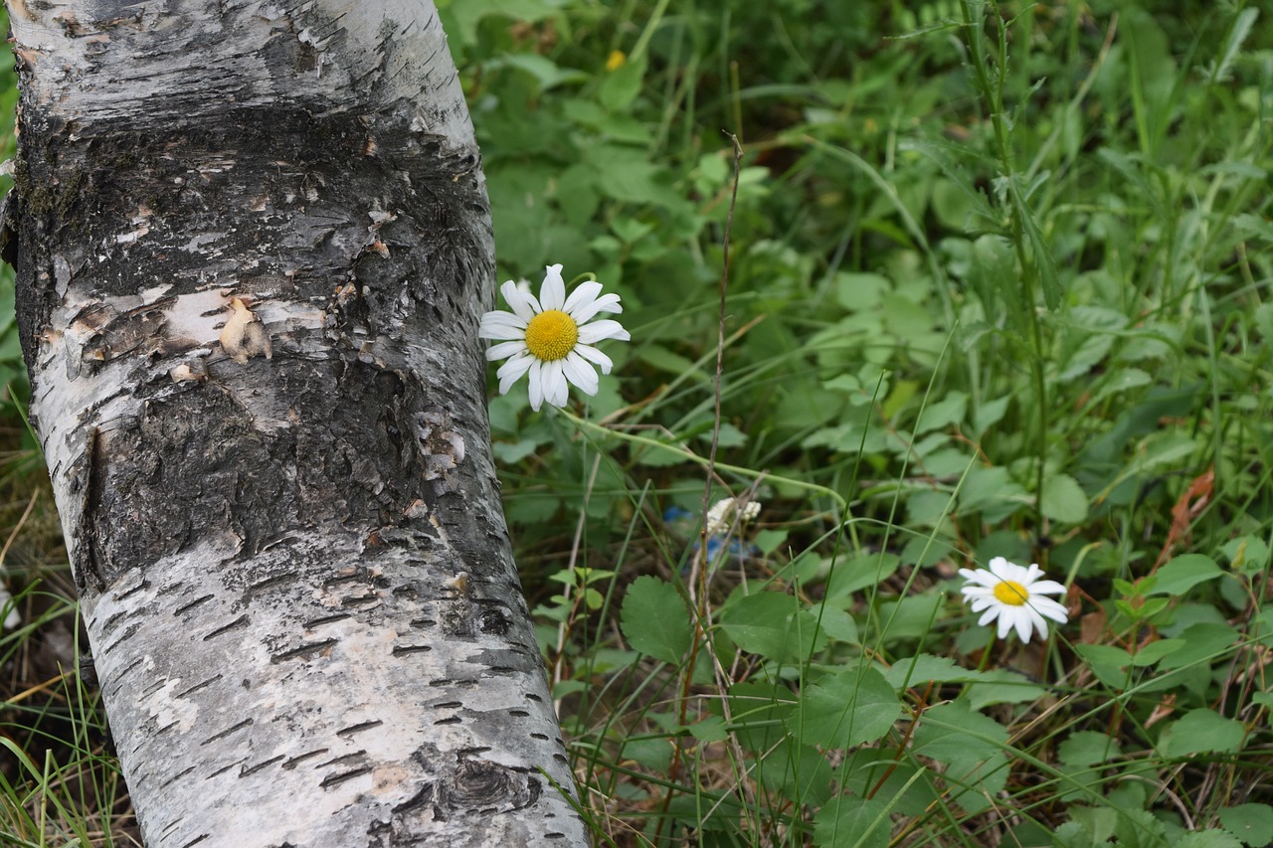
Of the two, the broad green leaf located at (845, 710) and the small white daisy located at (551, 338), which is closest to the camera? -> the broad green leaf
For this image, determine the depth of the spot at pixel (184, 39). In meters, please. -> roughly 0.409 m
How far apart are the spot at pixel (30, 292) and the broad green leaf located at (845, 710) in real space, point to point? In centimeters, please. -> roughly 28.6 cm
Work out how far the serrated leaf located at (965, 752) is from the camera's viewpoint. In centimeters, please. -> roughly 40.3 cm
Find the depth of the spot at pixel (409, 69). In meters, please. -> roughly 0.446 m
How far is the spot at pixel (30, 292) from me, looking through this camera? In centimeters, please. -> roughly 41.6 cm
